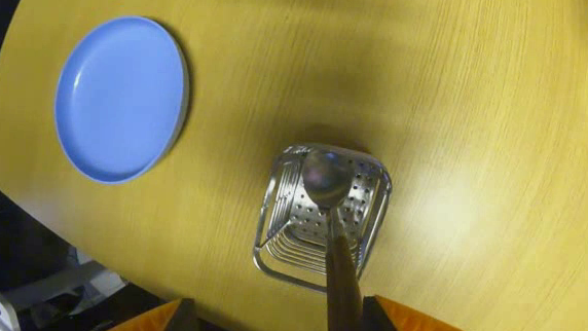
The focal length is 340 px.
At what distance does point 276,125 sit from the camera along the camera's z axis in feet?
1.020

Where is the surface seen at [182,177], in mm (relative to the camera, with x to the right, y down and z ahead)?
(-116, 14, 339)

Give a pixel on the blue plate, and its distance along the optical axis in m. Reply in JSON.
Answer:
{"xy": [122, 98], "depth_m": 0.349}

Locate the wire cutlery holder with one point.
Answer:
(315, 219)

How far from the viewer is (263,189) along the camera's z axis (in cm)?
31.8

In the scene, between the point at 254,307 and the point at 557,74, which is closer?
the point at 557,74

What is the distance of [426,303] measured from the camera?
279mm

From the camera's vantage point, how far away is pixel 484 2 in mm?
251

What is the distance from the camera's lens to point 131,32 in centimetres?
33.5

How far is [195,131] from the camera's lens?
33.2 cm

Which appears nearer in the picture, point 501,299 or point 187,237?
point 501,299

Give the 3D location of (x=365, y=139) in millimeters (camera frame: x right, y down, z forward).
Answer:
(63, -27, 290)

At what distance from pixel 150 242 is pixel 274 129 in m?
0.208

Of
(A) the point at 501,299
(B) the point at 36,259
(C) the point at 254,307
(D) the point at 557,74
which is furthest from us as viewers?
(B) the point at 36,259

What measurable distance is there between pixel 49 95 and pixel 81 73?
0.096 m

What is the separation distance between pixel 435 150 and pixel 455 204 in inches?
2.25

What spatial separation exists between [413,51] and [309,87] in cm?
10.3

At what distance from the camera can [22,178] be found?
41.9 cm

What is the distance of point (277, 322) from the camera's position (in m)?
0.320

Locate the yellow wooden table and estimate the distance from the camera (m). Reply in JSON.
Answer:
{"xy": [488, 102], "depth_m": 0.259}
